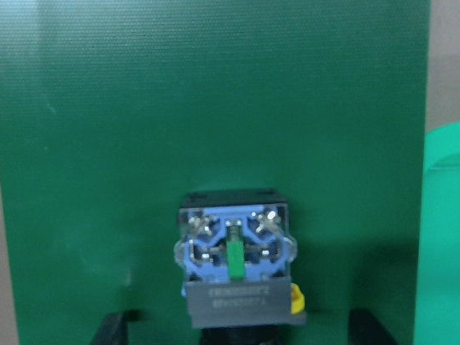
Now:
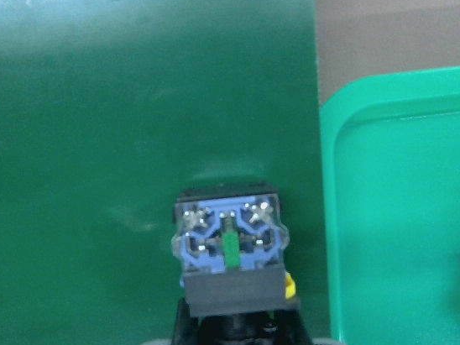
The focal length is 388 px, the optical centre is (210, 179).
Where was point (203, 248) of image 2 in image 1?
moved
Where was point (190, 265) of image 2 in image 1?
moved
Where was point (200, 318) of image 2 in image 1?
on the gripper
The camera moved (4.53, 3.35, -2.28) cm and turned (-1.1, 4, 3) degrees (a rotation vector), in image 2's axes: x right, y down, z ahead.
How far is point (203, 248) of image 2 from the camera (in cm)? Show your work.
In image 1: it moved, so can't triangulate
Estimated depth ≈ 14.0 cm
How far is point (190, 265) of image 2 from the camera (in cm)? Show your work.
In image 1: it moved, so can't triangulate
Estimated depth ≈ 13.8 cm
